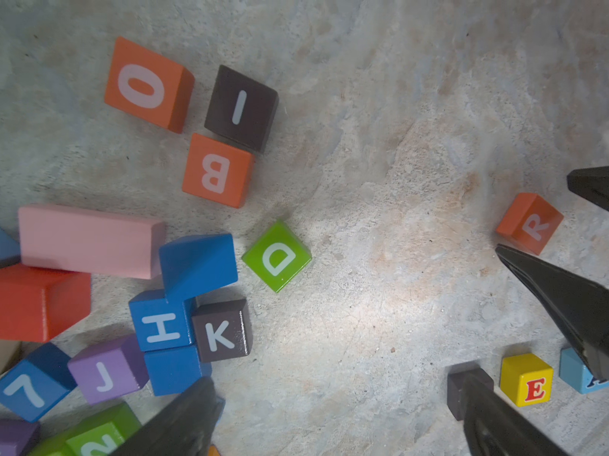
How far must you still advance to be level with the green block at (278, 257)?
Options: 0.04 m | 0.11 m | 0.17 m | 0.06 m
0.06 m
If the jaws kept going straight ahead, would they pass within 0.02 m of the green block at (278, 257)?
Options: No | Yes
No
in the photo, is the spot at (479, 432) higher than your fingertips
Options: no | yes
no
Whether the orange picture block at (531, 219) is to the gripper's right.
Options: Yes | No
Yes
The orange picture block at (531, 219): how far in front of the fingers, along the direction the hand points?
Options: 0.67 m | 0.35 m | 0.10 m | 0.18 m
0.10 m
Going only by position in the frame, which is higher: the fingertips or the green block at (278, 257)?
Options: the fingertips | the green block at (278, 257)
the green block at (278, 257)
